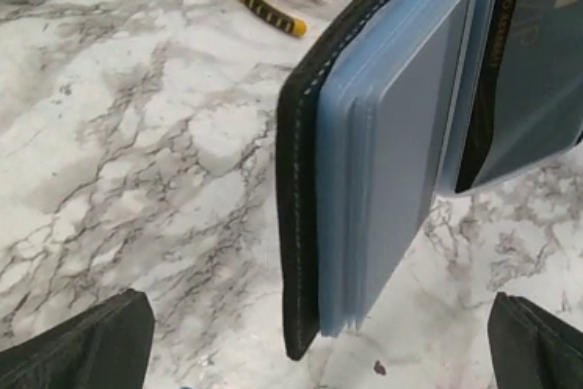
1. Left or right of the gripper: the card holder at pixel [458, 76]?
My answer: right.
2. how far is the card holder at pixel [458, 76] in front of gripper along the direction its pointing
It's 59 mm.
